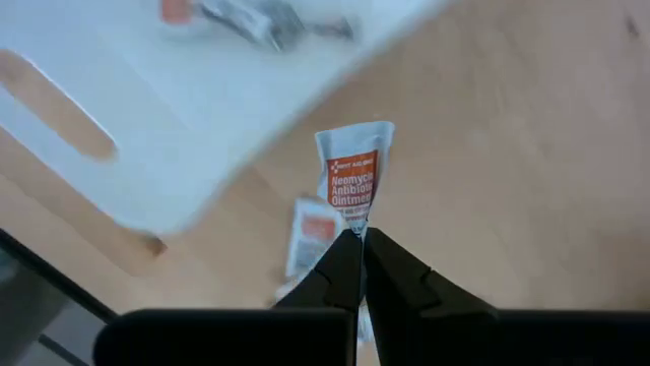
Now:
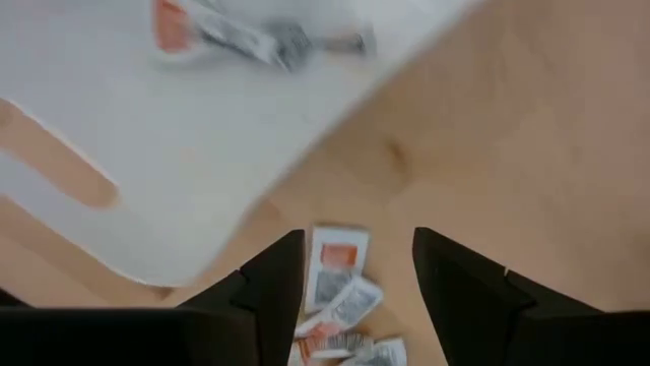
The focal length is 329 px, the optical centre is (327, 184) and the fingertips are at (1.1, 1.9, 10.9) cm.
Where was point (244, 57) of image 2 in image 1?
[239, 33]
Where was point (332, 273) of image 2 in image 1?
[311, 244]
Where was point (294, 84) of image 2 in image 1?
[282, 62]
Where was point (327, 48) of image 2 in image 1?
[317, 32]
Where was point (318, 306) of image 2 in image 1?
[296, 271]
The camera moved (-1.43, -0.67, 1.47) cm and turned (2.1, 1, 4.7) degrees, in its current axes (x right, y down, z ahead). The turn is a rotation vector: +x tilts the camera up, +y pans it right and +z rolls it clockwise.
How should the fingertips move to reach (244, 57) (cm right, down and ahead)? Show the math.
In image 1: (239, 33)
Lens distortion: small
Corrected for the turn = (239, 33) rotated by (-2.1, -1, -4.7) degrees = (223, 54)
Disparity in x = 223 - 244 = -21 px
Pixels from centre = 223 - 327 = -104 px
Depth = (focal length * move right - pixels from centre * move ahead) / disparity = (329 * (-1.43) - (-104) * 1.47) / (-21) = (-470.47 - (-152.88)) / (-21) = -317.59 / (-21) = 15.1 cm
Right of the camera = (x - centre x) * depth / focal length = (244 - 327) * 15.1 / 329 = -3.8 cm
Down from the camera = (y - centre y) * depth / focal length = (57 - 184) * 15.1 / 329 = -5.8 cm
From the fingertips = (right, down, depth) - fingertips = (-3.8, -5.8, 15.1) - (1.1, 1.9, 10.9) = (-4.9, -7.7, 4.2) cm
Between the fingers? no
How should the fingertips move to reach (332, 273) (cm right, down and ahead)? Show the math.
In image 1: (311, 244)
Lens distortion: small
Corrected for the turn = (311, 244) rotated by (-2.1, -1, -4.7) degrees = (311, 258)
Disparity in x = 311 - 332 = -21 px
Pixels from centre = 311 - 327 = -16 px
Depth = (focal length * move right - pixels from centre * move ahead) / disparity = (329 * (-1.43) - (-16) * 1.47) / (-21) = (-470.47 - (-23.52)) / (-21) = -446.95 / (-21) = 21.3 cm
Right of the camera = (x - centre x) * depth / focal length = (332 - 327) * 21.3 / 329 = 0.3 cm
Down from the camera = (y - centre y) * depth / focal length = (273 - 184) * 21.3 / 329 = 5.8 cm
From the fingertips = (right, down, depth) - fingertips = (0.3, 5.8, 21.3) - (1.1, 1.9, 10.9) = (-0.8, 3.9, 10.4) cm
Between the fingers? no
